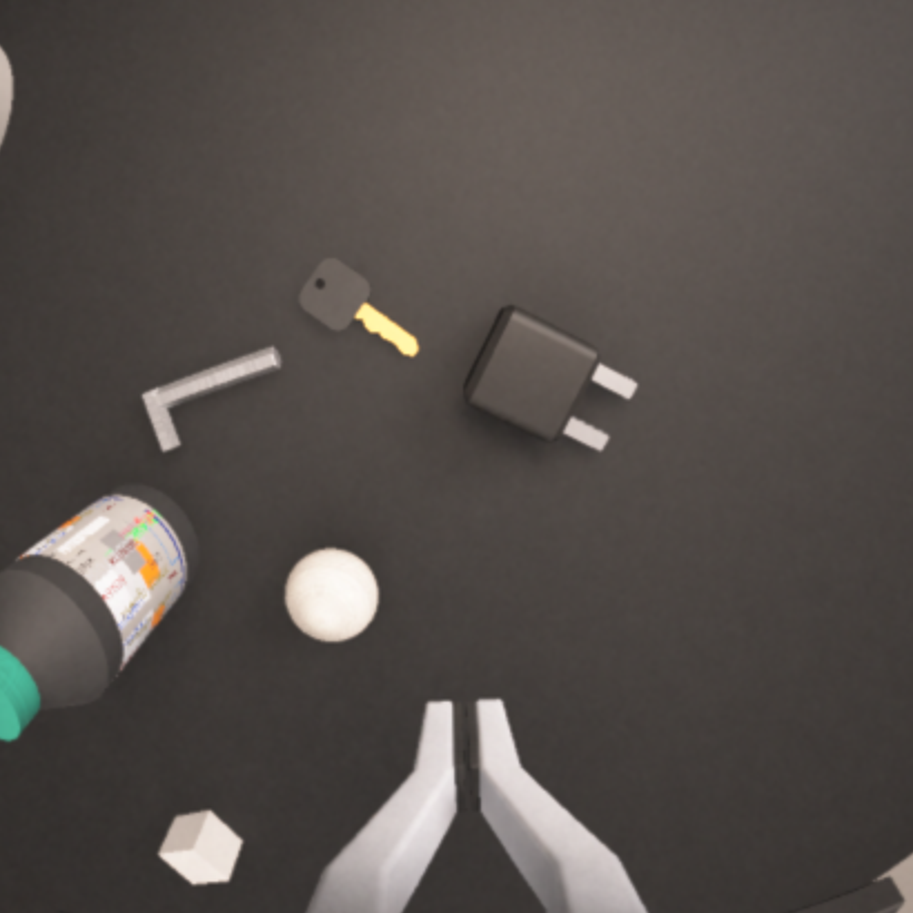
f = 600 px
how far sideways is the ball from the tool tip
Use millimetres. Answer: Close to 48mm to the left.
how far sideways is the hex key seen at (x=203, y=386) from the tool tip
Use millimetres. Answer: Close to 99mm to the left.
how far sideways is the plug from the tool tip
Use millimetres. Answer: Close to 27mm to the right.
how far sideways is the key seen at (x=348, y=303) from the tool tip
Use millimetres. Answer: Close to 40mm to the left.
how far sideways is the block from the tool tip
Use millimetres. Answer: Close to 156mm to the left.
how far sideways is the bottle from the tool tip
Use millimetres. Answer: Close to 125mm to the left.
